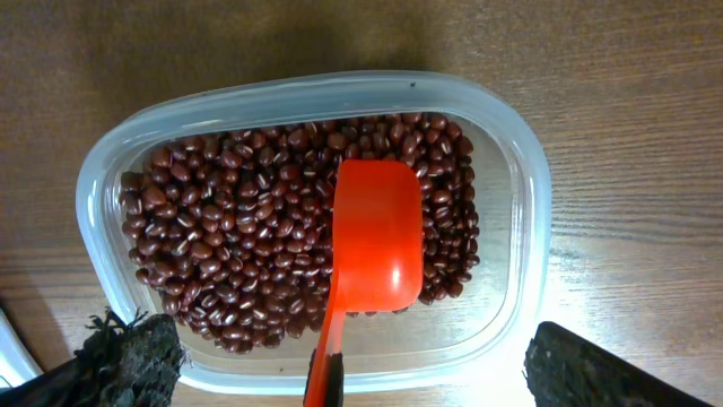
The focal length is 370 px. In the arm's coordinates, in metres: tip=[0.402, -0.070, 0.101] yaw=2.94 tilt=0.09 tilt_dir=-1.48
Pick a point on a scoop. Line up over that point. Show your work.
Scoop: at (377, 197)
Going straight down, the gripper lands at: (360, 275)
Gap right in the image ~ 0.005 m
Gap up in the image ~ 0.025 m
Image right, in the arm's axes = (cos(yaw), sin(yaw)) = (cos(2.94), sin(2.94)) = (-0.980, 0.200)
Image up, in the arm's axes = (-sin(yaw), cos(yaw)) = (-0.200, -0.980)
Move = gap right * image right + gap up * image up = 0.005 * (-0.980, 0.200) + 0.025 * (-0.200, -0.980) = (-0.010, -0.024) m
Goal = tip + move = (0.402, -0.070) + (-0.010, -0.024) = (0.392, -0.094) m
Length of the move = sqrt((-0.010)**2 + (-0.024)**2) = 0.026 m
Lined up before moving (within 0.02 m)? 0.026 >= 0.02, so no
